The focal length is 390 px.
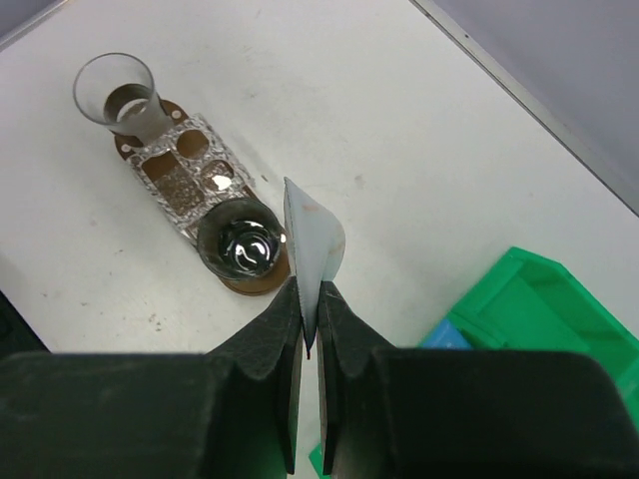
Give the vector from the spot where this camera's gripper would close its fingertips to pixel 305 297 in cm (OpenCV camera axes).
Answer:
(-0.1, 0.0, -2.7)

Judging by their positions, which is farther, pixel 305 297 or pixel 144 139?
pixel 144 139

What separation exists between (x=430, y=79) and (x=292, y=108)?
0.209 meters

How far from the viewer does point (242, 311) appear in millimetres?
502

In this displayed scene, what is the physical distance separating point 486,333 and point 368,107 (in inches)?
13.36

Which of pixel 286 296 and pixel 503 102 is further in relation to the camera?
pixel 503 102

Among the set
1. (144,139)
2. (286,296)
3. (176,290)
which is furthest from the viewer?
(176,290)

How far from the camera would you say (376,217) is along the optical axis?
1.748ft

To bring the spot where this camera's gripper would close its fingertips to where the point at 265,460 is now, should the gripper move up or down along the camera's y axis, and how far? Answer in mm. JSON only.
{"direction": "down", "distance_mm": 17}

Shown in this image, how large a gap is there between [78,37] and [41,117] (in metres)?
0.130

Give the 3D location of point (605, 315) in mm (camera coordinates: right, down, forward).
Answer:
(328, 88, 442)

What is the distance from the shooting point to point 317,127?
55.2cm

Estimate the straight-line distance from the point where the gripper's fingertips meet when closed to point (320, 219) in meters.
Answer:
0.028

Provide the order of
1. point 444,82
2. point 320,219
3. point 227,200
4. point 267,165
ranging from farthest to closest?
1. point 444,82
2. point 267,165
3. point 227,200
4. point 320,219

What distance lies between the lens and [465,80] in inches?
22.64

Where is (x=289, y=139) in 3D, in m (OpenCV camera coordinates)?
(-0.039, -0.138, 0.547)

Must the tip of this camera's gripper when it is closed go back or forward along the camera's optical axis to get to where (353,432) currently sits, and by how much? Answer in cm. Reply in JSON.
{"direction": "back", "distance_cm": 9.7}

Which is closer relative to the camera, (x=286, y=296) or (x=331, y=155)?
(x=286, y=296)

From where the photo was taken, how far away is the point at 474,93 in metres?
0.572

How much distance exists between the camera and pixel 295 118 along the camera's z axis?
55.3 centimetres

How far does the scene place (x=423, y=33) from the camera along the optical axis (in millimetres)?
586

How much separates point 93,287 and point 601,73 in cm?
70.1

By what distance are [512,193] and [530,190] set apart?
2.7cm

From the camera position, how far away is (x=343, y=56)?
573 mm

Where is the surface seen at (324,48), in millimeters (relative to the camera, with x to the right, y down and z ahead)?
(11, -279, 574)

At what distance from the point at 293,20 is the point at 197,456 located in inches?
25.50

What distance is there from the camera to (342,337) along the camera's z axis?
0.288 ft
